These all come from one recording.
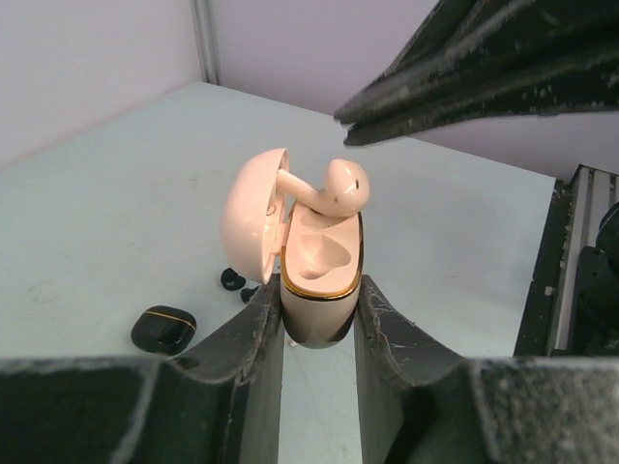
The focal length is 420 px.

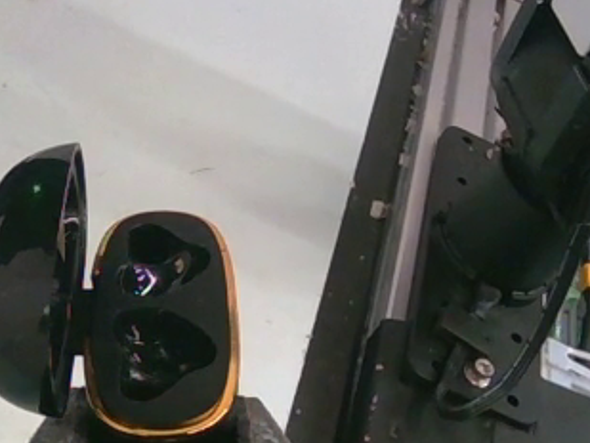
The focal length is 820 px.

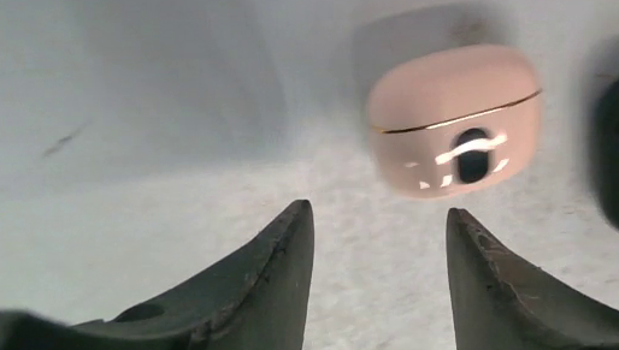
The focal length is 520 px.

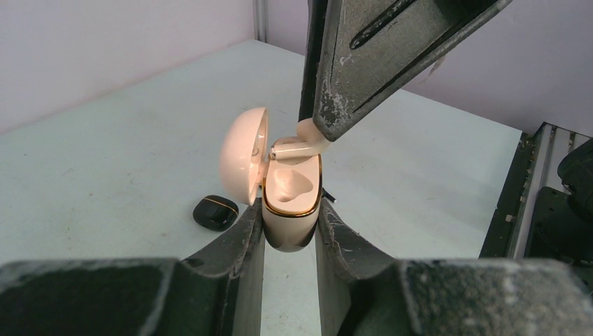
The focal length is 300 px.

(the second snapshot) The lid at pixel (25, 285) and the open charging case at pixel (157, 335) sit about two centimetres from each other.
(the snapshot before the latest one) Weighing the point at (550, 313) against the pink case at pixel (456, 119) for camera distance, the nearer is the point at (550, 313).
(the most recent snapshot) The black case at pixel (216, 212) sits thirty-seven centimetres from the camera.
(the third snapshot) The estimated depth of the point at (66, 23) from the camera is fourteen centimetres.
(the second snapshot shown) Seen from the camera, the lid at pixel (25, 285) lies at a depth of eleven centimetres.
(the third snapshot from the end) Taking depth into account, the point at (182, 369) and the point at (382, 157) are forty-one centimetres apart.
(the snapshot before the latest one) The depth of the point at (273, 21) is fifteen centimetres.
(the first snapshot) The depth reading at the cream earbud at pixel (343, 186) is twelve centimetres.
